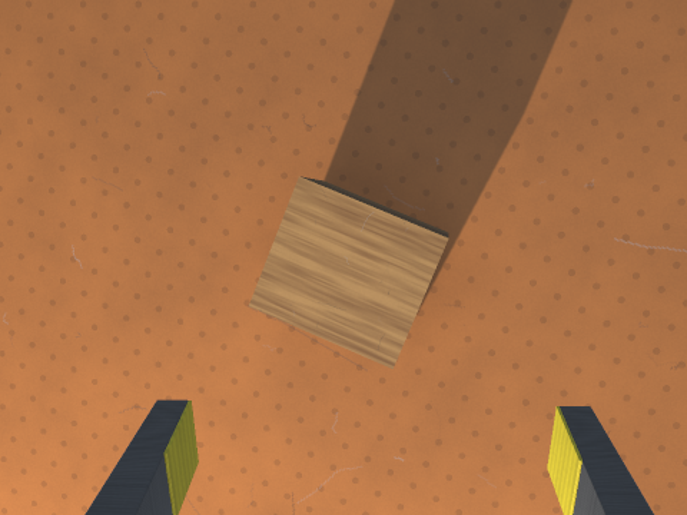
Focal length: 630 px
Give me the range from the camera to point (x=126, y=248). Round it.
around 11 inches
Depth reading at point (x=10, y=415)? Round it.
around 12 inches
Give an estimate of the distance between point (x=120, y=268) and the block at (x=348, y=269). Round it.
around 5 inches
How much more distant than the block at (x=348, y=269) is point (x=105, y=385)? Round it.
around 3 inches
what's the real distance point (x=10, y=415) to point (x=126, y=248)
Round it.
around 4 inches
